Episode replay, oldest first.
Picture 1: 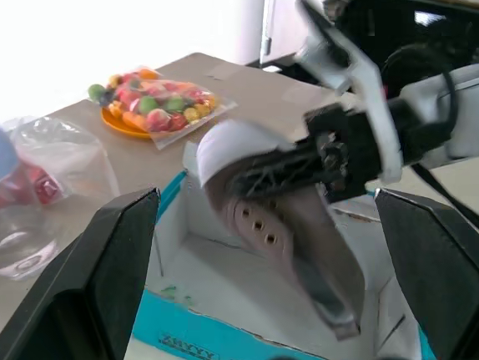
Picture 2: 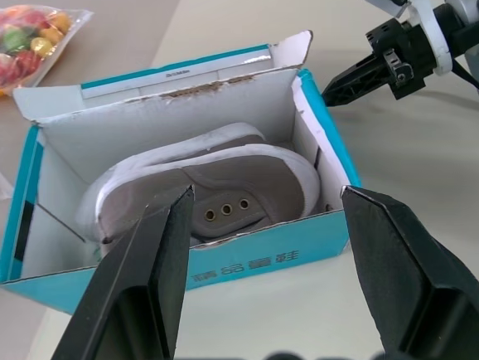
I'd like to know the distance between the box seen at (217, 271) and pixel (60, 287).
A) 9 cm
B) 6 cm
A

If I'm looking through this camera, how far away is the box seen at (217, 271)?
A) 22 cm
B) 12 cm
A

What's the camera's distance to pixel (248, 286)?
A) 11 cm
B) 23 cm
B

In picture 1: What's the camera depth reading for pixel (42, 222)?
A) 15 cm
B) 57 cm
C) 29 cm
C

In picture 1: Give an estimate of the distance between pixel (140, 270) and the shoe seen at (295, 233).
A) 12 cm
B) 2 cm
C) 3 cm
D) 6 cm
A

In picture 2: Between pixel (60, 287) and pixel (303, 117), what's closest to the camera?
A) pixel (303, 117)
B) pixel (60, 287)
B

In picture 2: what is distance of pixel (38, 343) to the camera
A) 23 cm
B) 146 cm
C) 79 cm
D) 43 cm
A

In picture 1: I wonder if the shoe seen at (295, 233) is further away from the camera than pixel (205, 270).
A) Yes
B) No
B

